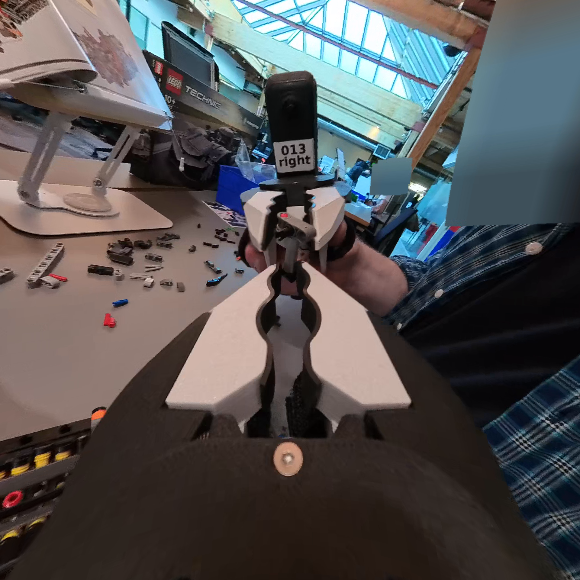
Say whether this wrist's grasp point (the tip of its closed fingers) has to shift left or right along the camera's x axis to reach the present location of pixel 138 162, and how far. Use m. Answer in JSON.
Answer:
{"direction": "left", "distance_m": 0.383}

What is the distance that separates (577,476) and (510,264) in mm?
162

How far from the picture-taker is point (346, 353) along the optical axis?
0.253ft

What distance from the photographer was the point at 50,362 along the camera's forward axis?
0.197 m

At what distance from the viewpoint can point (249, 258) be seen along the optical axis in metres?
0.247

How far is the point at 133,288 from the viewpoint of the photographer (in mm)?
303

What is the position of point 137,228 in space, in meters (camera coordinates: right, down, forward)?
(-0.262, -0.106, 0.419)

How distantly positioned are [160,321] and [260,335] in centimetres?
23.8

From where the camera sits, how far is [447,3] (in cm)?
290.4

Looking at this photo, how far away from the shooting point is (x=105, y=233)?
0.375m

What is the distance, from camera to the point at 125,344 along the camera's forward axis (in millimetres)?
237

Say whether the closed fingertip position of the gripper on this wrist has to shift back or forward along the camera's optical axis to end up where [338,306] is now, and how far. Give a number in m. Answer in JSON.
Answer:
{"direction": "back", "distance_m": 0.054}

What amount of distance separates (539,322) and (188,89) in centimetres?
77.1

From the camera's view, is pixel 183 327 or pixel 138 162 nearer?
pixel 183 327

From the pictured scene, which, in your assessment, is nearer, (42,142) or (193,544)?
(193,544)

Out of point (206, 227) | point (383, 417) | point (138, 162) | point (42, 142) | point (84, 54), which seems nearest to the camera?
point (383, 417)

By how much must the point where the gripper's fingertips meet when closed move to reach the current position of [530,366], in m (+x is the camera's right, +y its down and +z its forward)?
(0.192, 0.077, 0.043)

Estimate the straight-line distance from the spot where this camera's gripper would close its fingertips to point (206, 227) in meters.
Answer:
0.455

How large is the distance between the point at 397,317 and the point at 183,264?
33.8 centimetres

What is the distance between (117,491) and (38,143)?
17.37 inches

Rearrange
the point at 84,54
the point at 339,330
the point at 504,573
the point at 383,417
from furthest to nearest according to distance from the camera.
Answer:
1. the point at 84,54
2. the point at 339,330
3. the point at 383,417
4. the point at 504,573

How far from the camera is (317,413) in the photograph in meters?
0.230

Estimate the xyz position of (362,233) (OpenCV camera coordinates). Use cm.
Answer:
(59.8, -46.2, 200.4)

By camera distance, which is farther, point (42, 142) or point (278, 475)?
point (42, 142)

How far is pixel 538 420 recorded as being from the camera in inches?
6.72

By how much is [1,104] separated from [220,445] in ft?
16.770

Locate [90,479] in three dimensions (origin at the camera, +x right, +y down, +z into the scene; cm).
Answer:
(-4.1, 3.9, 5.0)
